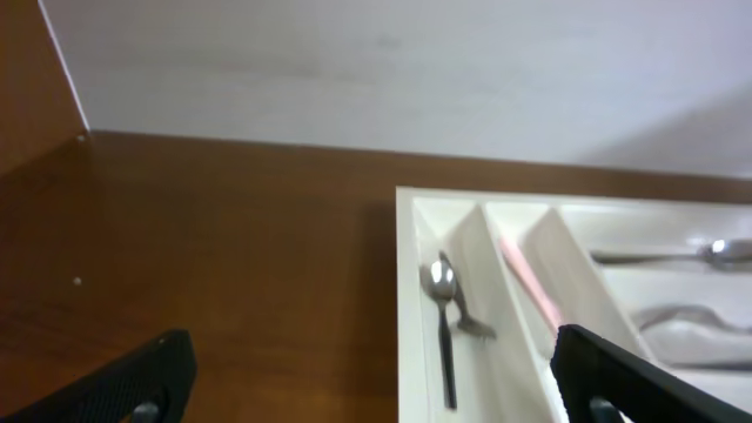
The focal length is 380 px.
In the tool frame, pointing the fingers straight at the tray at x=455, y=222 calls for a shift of 9 centimeters right and 13 centimeters down.
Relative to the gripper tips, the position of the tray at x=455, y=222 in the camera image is higher.
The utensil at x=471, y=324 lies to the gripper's right.
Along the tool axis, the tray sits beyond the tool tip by 31 centimeters.
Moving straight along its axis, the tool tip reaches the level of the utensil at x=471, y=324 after 19 centimeters.
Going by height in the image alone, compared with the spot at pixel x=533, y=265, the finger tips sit lower.
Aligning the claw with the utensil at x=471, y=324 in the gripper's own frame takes 8 centimeters right and 17 centimeters down.
